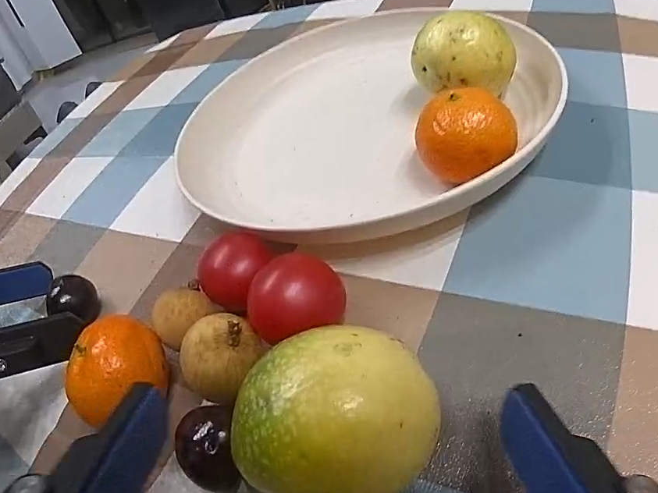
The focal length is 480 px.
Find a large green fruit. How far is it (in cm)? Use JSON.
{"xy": [339, 414], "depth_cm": 10.1}
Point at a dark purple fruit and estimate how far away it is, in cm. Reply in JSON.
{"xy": [204, 449], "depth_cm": 13.3}
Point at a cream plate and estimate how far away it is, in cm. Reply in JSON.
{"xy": [300, 150], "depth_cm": 25.5}
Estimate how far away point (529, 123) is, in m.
0.21
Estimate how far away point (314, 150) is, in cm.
25.0
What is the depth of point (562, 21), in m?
0.29
